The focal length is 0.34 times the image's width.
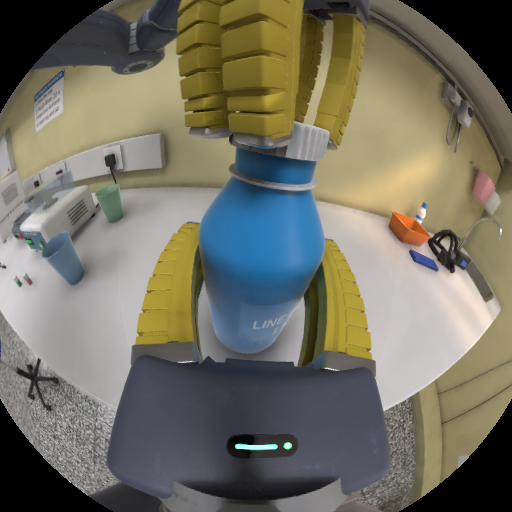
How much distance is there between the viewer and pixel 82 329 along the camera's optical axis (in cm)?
15.8

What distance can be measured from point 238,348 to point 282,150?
0.609ft

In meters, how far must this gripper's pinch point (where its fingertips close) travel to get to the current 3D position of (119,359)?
0.22

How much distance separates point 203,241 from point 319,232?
6.7 centimetres

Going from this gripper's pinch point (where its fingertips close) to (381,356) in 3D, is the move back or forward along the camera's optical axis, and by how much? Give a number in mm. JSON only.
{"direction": "forward", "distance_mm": 44}

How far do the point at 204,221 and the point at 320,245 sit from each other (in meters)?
0.07

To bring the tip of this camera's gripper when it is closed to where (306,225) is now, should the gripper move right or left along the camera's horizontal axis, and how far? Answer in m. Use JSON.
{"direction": "right", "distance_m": 0.024}

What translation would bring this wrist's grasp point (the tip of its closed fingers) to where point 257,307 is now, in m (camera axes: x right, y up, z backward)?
(-0.001, -0.033, 0.041)

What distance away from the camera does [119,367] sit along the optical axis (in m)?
0.14

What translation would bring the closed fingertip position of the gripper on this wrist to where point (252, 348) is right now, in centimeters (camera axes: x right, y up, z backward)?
(-0.6, -10.0, -2.5)

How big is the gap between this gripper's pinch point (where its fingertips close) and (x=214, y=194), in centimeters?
40.1

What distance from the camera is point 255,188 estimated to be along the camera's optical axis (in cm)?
7.8

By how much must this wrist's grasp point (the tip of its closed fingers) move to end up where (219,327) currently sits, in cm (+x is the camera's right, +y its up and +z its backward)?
(-3.7, -7.0, -1.1)

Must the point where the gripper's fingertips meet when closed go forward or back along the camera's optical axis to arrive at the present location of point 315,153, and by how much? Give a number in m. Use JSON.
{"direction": "back", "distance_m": 0.081}

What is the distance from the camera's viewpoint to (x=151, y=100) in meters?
0.30

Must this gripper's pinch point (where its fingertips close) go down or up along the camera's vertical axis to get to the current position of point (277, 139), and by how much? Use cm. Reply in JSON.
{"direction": "up", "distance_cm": 3.5}

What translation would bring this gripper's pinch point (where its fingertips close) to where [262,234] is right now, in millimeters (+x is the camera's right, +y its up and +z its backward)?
(1, 9, 65)

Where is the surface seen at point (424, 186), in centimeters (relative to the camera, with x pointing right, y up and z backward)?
(69.9, 28.8, -45.2)

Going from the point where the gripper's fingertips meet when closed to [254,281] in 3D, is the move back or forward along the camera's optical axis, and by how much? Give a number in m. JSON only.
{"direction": "back", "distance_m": 0.058}

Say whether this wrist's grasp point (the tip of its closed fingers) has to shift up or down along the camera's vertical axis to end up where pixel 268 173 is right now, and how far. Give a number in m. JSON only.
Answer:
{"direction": "up", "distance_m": 0.035}
